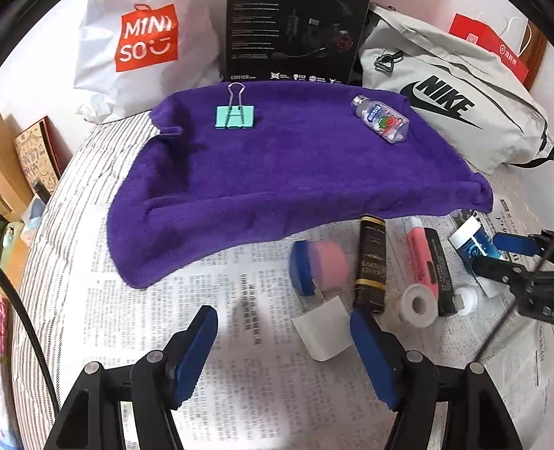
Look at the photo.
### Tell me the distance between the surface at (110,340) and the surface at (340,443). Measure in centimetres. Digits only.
16.1

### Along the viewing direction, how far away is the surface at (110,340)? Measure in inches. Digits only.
4.5

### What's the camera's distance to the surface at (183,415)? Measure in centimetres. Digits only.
9.4

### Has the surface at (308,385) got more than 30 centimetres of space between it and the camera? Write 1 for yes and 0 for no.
0

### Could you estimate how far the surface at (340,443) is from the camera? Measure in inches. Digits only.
3.3

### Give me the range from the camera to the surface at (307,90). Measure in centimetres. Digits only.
28.0

